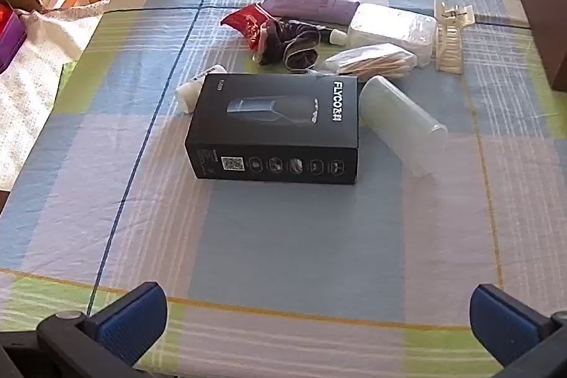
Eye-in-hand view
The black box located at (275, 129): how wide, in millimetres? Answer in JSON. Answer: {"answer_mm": 86}
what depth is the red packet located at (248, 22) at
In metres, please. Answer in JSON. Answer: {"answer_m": 0.452}
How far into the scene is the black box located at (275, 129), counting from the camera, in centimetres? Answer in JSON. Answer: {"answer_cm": 33.9}
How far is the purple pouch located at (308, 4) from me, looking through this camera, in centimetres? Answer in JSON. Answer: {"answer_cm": 48.7}
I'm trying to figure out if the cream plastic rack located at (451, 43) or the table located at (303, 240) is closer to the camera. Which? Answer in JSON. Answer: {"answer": "table"}
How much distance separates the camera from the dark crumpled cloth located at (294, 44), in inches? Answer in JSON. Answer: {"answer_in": 16.2}
